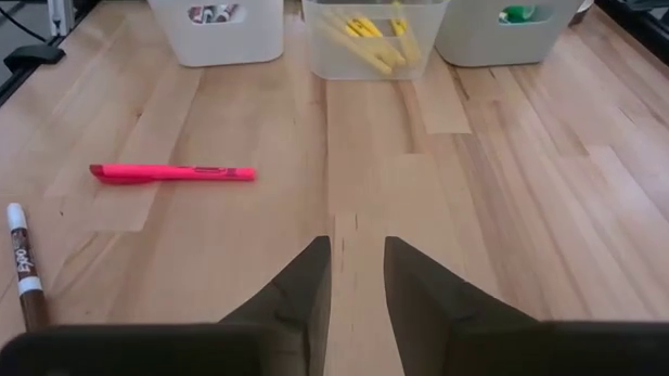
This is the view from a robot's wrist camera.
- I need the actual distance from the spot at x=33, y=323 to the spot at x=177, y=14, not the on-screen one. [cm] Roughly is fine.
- 29cm
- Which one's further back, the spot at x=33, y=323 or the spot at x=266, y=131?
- The spot at x=266, y=131
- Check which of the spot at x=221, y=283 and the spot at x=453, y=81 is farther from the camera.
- The spot at x=453, y=81
